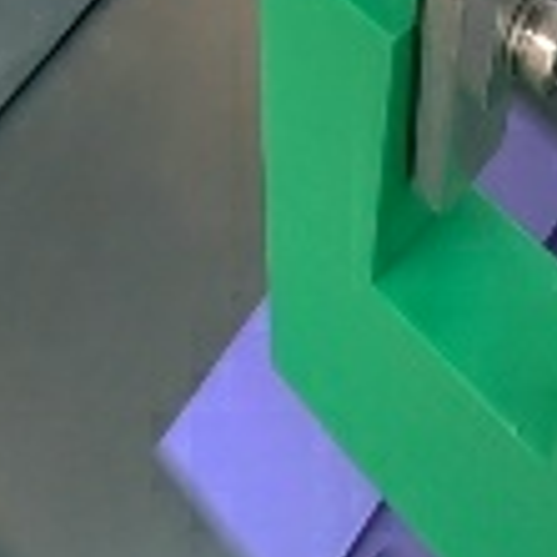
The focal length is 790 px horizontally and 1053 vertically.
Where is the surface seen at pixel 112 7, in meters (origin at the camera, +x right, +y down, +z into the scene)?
(-0.115, -0.143, 0.554)

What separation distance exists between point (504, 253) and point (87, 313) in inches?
14.70

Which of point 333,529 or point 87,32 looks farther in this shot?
point 87,32

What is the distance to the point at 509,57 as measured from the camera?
11.0 centimetres

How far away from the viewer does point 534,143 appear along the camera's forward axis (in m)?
0.411

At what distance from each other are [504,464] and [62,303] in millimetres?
392

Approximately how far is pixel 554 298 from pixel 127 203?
391 millimetres

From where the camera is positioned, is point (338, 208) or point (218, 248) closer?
point (338, 208)

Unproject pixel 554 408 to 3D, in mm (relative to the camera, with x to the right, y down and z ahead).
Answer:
(49, 17, 136)

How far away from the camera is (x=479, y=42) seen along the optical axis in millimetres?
109

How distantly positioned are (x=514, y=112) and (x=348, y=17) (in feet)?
1.057

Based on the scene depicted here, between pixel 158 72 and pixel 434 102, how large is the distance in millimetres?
432

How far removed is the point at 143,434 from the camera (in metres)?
0.460

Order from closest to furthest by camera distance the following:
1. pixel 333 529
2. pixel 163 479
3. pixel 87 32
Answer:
pixel 333 529, pixel 163 479, pixel 87 32

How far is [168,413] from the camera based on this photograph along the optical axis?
1.512ft

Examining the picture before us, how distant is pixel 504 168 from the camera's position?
410 mm

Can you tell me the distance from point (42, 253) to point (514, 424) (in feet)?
1.370

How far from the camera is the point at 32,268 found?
19.87 inches

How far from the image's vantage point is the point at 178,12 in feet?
1.783

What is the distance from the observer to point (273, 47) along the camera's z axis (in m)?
0.139

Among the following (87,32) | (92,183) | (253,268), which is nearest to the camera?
(253,268)

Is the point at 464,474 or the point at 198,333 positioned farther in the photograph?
the point at 198,333

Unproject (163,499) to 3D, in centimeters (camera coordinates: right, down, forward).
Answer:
(-6.4, 9.3, 44.7)
